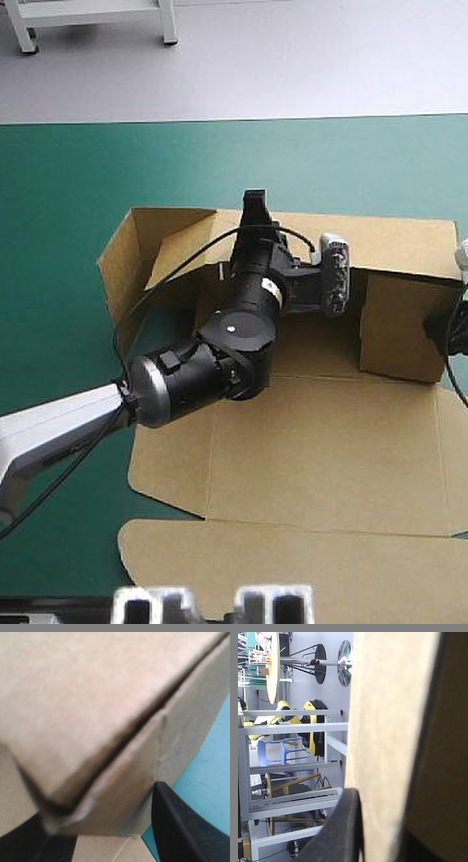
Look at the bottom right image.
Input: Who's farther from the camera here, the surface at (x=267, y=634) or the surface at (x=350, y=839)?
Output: Probably the surface at (x=267, y=634).
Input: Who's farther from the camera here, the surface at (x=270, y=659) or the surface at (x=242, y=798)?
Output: Probably the surface at (x=270, y=659).
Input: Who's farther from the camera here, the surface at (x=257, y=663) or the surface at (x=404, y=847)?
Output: Probably the surface at (x=257, y=663).
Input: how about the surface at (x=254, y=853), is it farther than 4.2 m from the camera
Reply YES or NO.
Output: NO
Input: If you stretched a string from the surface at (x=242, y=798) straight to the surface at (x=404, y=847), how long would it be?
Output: It's about 2.04 m.
